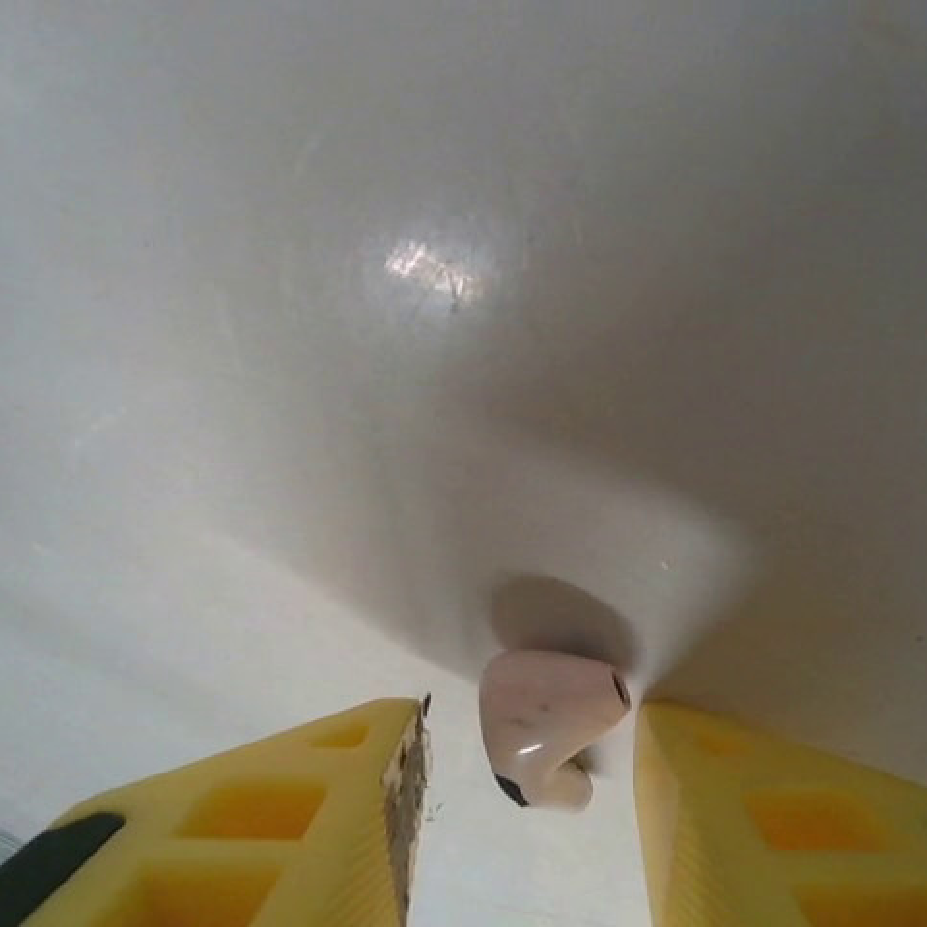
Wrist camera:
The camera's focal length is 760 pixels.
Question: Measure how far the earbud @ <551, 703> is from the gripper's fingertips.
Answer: 1.6 centimeters

